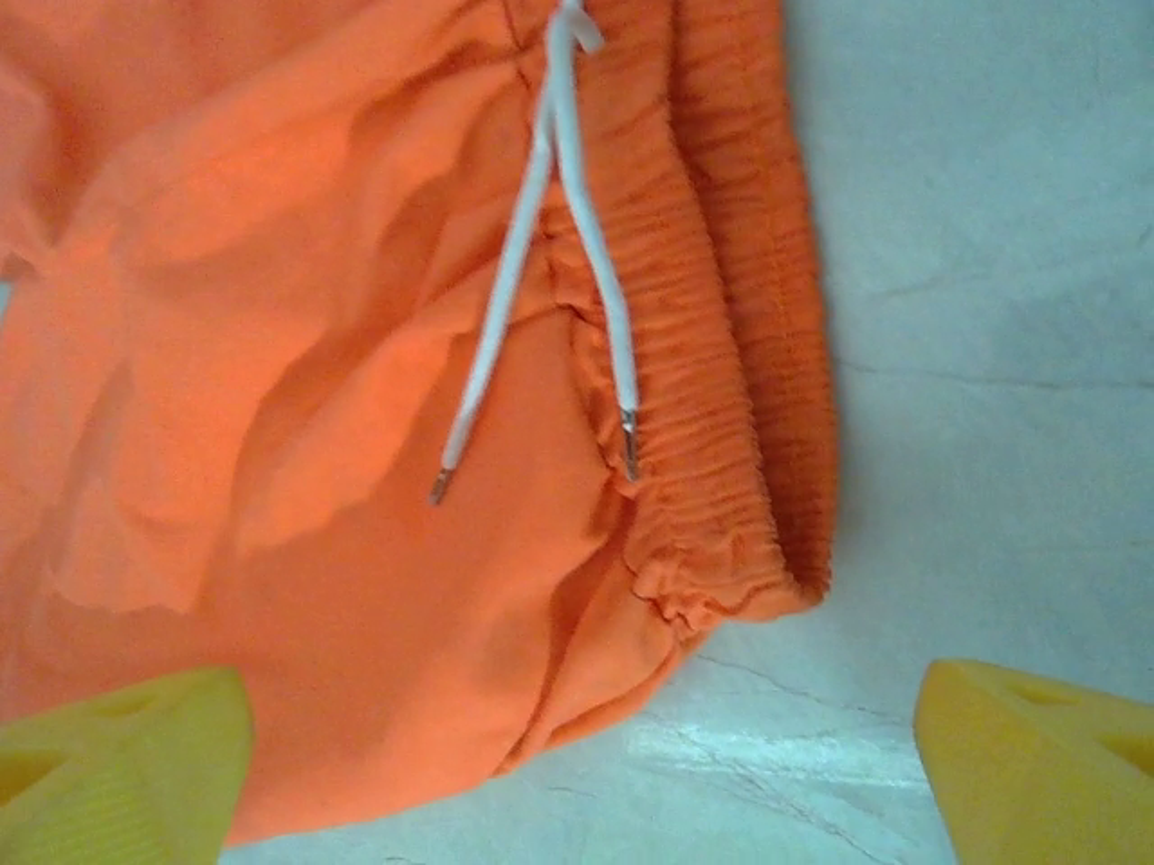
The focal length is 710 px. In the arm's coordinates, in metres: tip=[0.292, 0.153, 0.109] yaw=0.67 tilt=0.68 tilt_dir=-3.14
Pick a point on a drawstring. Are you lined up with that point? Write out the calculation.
Drawstring: pixel (554, 107)
Where the gripper would land if lowered vertically: (754, 581)
Error right in the image: about -0.044 m
Error up in the image: about 0.107 m
Image right, in the arm's axes = (cos(yaw), sin(yaw)) = (cos(0.67), sin(0.67)) = (0.784, 0.621)
Image up, in the arm's axes = (-sin(yaw), cos(yaw)) = (-0.621, 0.784)
Move = error right * image right + error up * image up = -0.044 * (0.784, 0.621) + 0.107 * (-0.621, 0.784) = (-0.101, 0.057) m
Goal = tip + move = (0.292, 0.153) + (-0.101, 0.057) = (0.191, 0.210) m
Distance to move = sqrt((-0.101)^2 + 0.057^2) = 0.116 m
Lined up (within 0.02 m)? 0.116 >= 0.02, so no
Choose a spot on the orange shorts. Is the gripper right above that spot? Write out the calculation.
Orange shorts: pixel (258, 197)
Where the gripper would land if lowered vertically: (754, 581)
Error right in the image: about -0.163 m
Error up in the image: about 0.106 m
Image right, in the arm's axes = (cos(yaw), sin(yaw)) = (cos(0.67), sin(0.67)) = (0.784, 0.621)
Image up, in the arm's axes = (-sin(yaw), cos(yaw)) = (-0.621, 0.784)
Move = error right * image right + error up * image up = -0.163 * (0.784, 0.621) + 0.106 * (-0.621, 0.784) = (-0.194, -0.018) m
Goal = tip + move = (0.292, 0.153) + (-0.194, -0.018) = (0.098, 0.135) m
Distance to move = sqrt((-0.194)^2 + (-0.018)^2) = 0.195 m
Lined up (within 0.02 m)? 0.195 >= 0.02, so no
